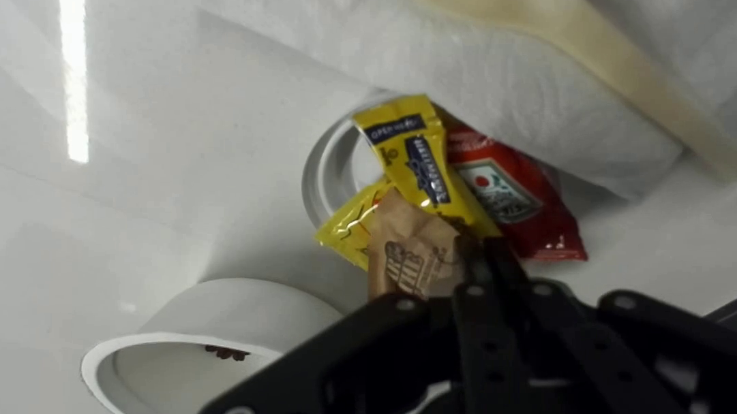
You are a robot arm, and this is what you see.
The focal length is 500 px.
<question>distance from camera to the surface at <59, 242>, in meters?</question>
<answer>approximately 0.26 m</answer>
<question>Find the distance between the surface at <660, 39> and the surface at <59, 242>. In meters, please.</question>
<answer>approximately 0.28 m</answer>
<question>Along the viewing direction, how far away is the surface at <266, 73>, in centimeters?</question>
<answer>approximately 17 cm</answer>
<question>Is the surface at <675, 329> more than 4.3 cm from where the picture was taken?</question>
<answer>yes</answer>
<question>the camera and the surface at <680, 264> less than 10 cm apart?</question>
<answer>no</answer>
